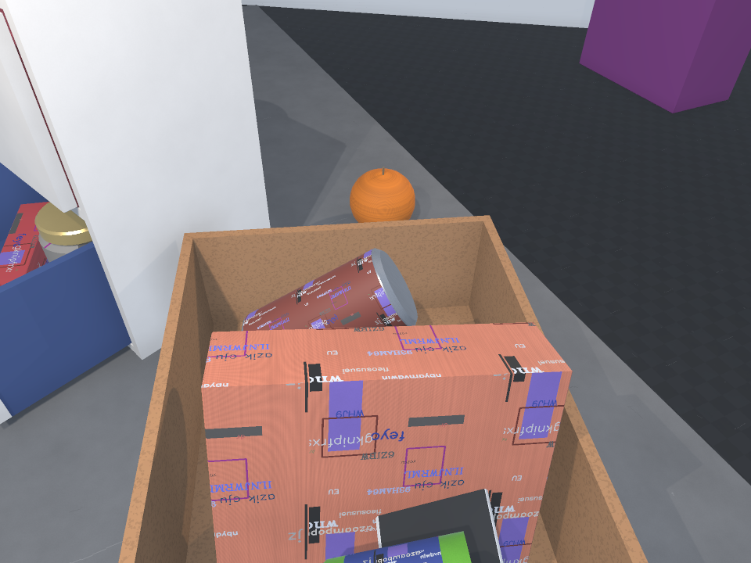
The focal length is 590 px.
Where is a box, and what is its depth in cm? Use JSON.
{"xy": [375, 432], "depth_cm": 35.7}
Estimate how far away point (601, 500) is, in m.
0.369
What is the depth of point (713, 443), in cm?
125.3
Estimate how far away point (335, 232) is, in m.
0.569
